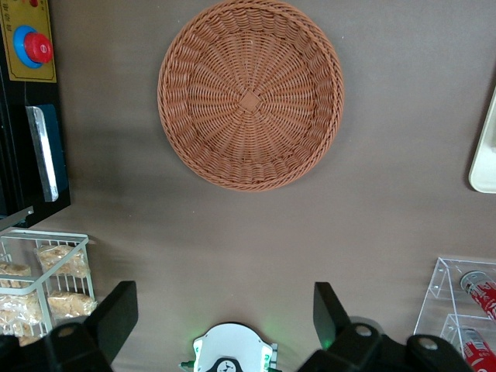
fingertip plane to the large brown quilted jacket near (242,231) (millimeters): no large brown quilted jacket in this image
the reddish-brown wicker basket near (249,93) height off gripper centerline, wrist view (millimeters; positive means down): -156
